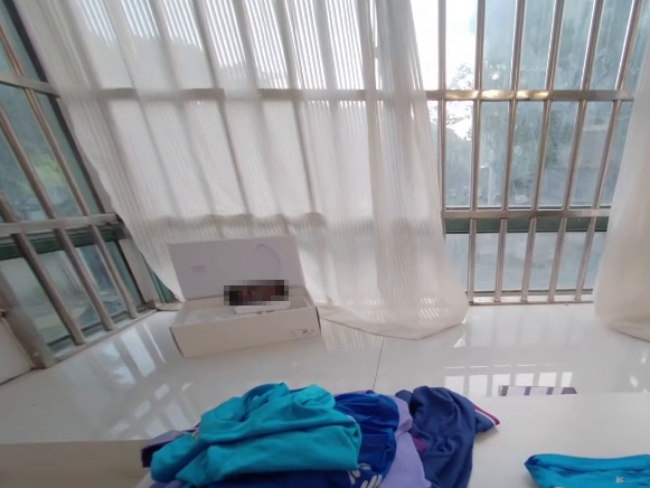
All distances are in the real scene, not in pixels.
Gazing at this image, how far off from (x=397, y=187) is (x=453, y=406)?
79.5 cm

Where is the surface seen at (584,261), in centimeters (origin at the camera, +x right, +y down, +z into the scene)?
(88.2, 5.9, 101.9)

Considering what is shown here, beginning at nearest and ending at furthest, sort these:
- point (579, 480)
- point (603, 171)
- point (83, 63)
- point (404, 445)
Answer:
1. point (579, 480)
2. point (404, 445)
3. point (603, 171)
4. point (83, 63)

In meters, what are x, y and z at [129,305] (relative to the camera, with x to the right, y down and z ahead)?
(-0.640, 0.293, 1.421)

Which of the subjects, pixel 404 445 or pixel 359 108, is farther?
pixel 359 108

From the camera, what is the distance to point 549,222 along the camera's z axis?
1011mm

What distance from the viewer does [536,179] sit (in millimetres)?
1021

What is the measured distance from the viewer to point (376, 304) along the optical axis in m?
1.125

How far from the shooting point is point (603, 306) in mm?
837

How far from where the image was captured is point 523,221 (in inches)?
41.13

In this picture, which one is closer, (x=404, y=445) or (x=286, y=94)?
(x=404, y=445)

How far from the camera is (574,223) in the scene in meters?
1.009

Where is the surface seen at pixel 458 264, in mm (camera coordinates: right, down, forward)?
(452, 81, 1145)

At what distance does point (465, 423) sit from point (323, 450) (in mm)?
244

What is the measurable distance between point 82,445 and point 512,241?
4.460 ft

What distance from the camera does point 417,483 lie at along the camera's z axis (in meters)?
0.331

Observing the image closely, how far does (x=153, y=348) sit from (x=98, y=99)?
3.537ft

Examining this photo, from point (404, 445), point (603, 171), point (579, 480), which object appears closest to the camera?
point (579, 480)

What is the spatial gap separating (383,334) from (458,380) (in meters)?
0.571

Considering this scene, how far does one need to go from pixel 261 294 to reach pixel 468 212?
2.429 feet

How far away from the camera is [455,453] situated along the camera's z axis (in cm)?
38.4

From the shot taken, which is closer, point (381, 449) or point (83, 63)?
point (381, 449)

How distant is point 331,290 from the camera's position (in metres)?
1.240
